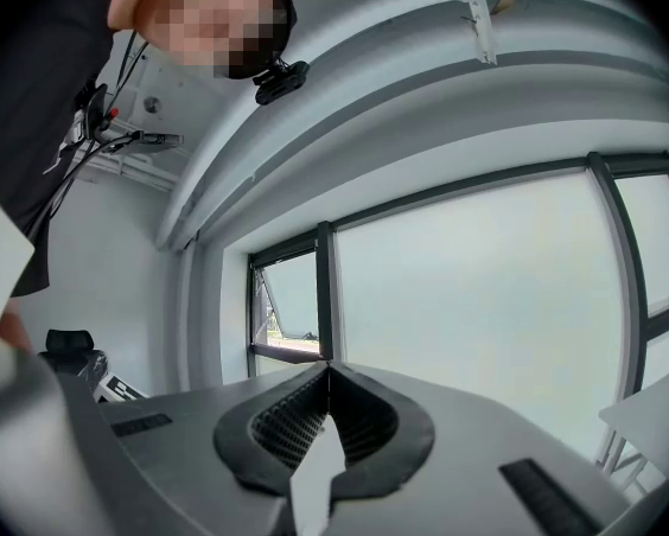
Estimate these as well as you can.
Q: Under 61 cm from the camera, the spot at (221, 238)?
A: No
